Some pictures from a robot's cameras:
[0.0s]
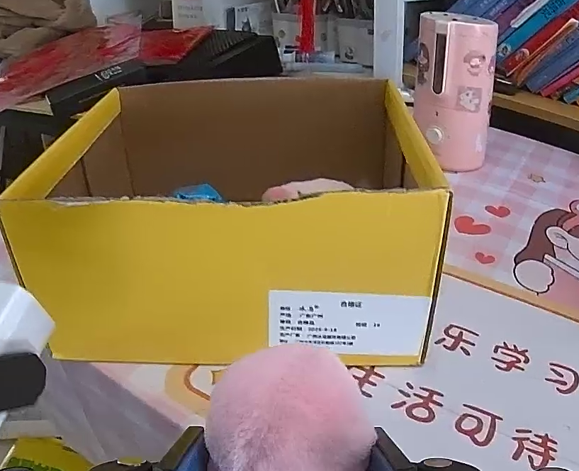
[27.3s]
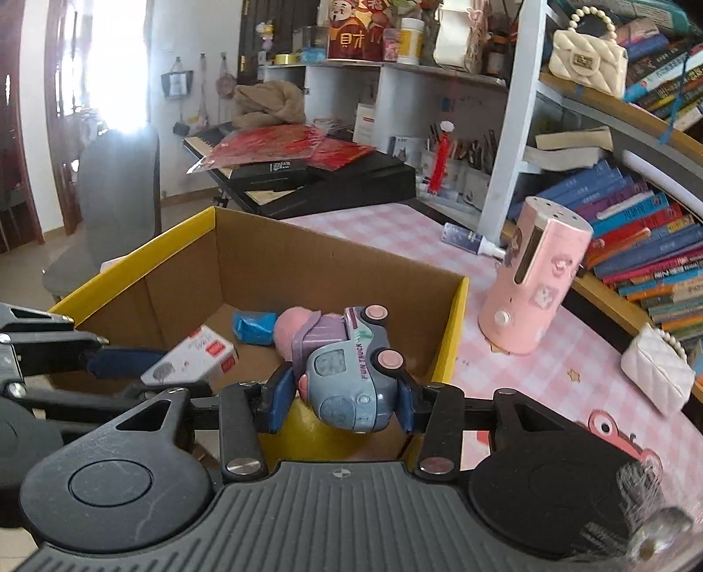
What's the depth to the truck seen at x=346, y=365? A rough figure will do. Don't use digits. One hundred twenty millimetres
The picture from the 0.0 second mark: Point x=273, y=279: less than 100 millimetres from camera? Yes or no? No
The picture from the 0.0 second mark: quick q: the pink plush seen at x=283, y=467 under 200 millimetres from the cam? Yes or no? Yes
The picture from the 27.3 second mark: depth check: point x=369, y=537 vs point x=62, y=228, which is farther Point x=62, y=228
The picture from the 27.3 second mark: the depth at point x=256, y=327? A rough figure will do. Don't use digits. Three hundred millimetres
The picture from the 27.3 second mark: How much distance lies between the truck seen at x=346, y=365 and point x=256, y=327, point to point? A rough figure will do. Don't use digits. One hundred ninety-eight millimetres
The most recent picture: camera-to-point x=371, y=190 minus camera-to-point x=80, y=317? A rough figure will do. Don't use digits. Four hundred sixty-eight millimetres
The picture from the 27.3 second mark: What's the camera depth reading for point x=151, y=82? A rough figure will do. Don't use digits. One thousand seven hundred fifty-two millimetres
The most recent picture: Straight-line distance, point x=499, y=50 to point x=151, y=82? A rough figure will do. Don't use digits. Two thousand three hundred eighty millimetres
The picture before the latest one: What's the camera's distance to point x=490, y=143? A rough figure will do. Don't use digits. Six hundred twenty-nine millimetres
